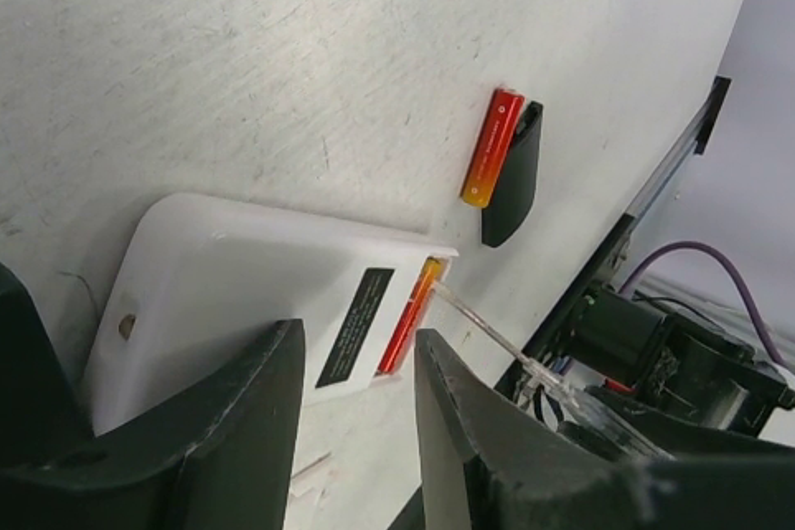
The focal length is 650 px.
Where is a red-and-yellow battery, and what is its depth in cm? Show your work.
Position in the image: (503, 114)
Endpoints: (473, 205), (511, 91)
Apparent size = sqrt((511 - 473)**2 + (205 - 91)**2) = 120 px
Actual size ~ 4.3 cm
Distance from the camera = focal length * actual size / apparent size = 650 * 4.3 / 120 = 23.3 cm
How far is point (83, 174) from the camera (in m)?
0.111
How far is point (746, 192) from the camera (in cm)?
69.6
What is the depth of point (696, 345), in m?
0.443
